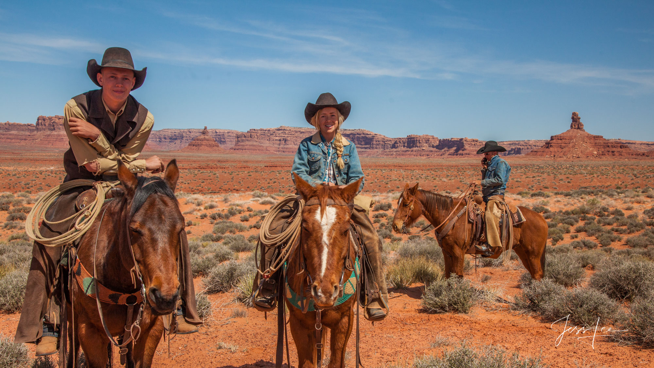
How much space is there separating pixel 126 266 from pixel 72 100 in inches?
69.3

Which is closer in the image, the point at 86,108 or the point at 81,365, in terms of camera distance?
the point at 86,108

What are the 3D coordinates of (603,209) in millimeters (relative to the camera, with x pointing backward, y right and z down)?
(-21141, 15340, 1397)

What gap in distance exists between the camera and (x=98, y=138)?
3357 millimetres

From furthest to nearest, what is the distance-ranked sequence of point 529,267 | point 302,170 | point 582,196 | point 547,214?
1. point 582,196
2. point 547,214
3. point 529,267
4. point 302,170

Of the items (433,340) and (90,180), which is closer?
(90,180)

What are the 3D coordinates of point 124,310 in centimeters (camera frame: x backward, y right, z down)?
(-306, -163, 102)

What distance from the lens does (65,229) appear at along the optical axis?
337 centimetres

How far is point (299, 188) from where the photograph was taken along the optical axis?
314cm

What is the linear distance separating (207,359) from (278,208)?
2.77 metres

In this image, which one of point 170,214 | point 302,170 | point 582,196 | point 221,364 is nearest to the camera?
point 170,214

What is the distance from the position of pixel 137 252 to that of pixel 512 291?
9.02 m

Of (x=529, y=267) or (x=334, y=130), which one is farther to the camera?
(x=529, y=267)

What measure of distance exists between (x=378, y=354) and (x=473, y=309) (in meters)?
2.93

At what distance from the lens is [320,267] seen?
8.71 feet

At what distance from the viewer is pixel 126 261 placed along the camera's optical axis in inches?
106

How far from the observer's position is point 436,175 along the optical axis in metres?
65.2

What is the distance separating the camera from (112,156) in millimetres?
3514

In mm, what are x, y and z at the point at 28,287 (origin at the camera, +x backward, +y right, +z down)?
(-3367, -2640, 910)

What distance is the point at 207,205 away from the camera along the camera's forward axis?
2416 cm

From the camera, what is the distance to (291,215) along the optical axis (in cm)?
434

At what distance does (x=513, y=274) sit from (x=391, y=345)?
631 centimetres

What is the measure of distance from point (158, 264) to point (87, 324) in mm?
1344
